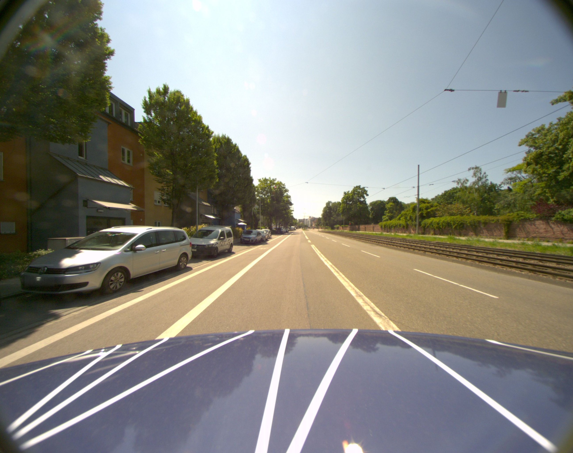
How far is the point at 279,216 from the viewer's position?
63.6m

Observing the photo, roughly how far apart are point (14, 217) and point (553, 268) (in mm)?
22705

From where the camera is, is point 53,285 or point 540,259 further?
point 540,259

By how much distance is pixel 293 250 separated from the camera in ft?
49.1

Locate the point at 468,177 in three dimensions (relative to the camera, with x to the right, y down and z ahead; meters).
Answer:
(39.46, -11.24, 43.83)

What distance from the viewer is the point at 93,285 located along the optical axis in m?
4.67

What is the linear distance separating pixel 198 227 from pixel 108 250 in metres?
11.6

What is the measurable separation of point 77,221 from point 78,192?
140cm

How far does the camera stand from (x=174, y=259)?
7.63 meters

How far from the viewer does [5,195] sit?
8885 mm

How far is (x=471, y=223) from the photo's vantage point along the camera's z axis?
24140 millimetres

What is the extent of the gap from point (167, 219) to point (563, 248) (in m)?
28.3

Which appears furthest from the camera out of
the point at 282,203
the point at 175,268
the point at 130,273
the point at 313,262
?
the point at 282,203

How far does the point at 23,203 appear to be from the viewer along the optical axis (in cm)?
947

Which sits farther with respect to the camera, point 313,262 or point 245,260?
point 245,260

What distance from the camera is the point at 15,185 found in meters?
9.24

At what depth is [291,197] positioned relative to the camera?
68.5 meters

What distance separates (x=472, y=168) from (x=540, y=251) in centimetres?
3959

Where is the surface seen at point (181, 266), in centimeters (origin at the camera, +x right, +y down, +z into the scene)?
(-426, 151, 811)

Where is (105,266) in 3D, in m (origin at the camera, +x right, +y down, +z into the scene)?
(-4.48, 0.93, 4.95)

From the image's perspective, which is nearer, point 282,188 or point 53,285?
point 53,285

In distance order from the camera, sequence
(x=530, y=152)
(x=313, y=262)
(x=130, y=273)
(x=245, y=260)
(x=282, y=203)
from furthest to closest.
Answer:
(x=282, y=203)
(x=530, y=152)
(x=245, y=260)
(x=313, y=262)
(x=130, y=273)

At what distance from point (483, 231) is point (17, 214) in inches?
1467
